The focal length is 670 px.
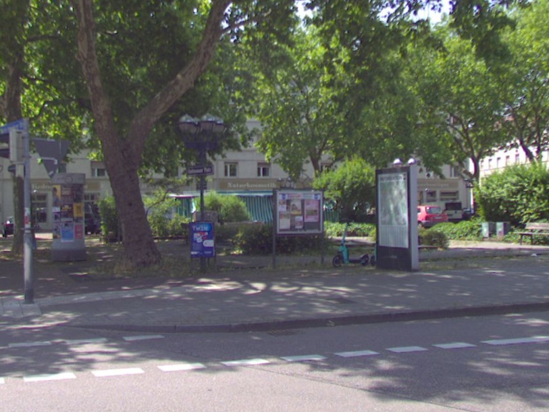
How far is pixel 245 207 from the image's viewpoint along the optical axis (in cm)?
3789

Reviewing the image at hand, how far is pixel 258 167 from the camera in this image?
239 feet

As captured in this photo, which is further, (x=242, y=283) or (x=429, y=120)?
(x=429, y=120)

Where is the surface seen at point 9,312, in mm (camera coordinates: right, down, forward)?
(-4643, 1808, 11352)

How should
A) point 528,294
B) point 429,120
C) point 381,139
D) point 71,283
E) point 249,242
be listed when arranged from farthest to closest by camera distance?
1. point 429,120
2. point 381,139
3. point 249,242
4. point 71,283
5. point 528,294

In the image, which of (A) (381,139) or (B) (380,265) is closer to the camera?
(B) (380,265)

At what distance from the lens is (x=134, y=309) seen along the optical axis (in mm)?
10870

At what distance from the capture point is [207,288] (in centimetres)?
1350

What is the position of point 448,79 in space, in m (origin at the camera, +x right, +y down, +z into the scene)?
(13.95, -10.09, 57.07)

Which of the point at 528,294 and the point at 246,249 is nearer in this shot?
the point at 528,294

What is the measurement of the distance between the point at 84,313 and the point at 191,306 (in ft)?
5.88

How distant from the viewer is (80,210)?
2093 centimetres

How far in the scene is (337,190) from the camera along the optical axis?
119 feet

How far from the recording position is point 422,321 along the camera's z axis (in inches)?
415

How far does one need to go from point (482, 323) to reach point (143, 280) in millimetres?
8258

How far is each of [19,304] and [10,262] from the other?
1076cm

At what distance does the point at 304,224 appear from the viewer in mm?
17488

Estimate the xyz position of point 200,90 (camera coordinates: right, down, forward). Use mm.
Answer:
(-2743, -4059, 24325)

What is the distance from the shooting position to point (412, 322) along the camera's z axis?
10404 millimetres

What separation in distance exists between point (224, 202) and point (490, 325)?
25344mm

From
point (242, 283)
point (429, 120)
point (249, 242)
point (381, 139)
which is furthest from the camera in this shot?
point (429, 120)

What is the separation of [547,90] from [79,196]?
4755 centimetres

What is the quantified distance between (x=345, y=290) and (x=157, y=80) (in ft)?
51.8
